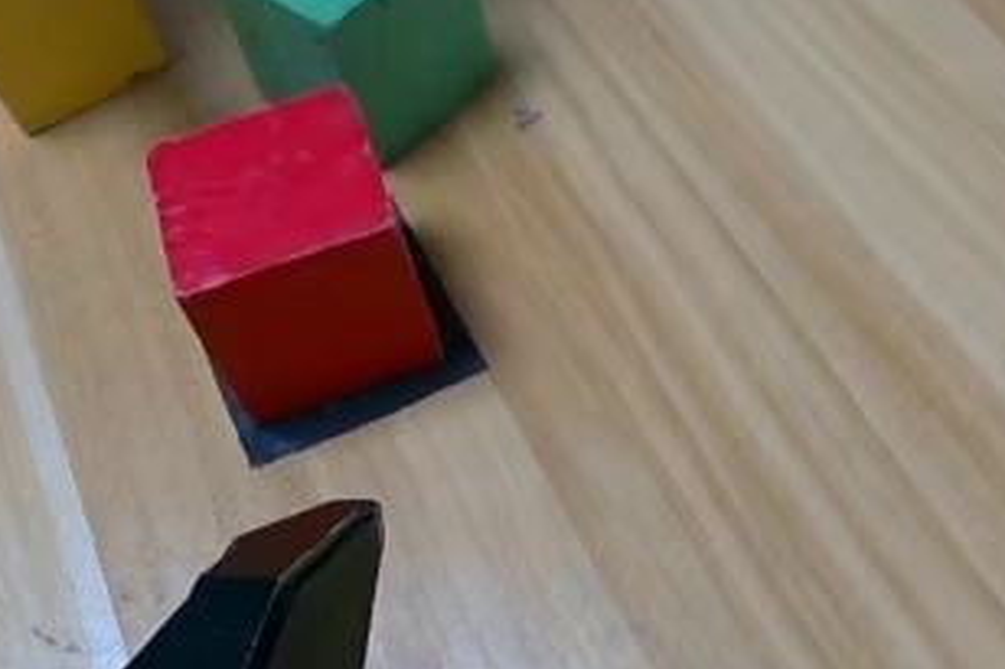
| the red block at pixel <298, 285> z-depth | 225 millimetres |
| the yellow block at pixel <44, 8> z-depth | 281 millimetres |
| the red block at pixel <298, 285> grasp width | 39 millimetres |
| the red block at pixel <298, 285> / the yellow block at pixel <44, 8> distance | 114 millimetres |
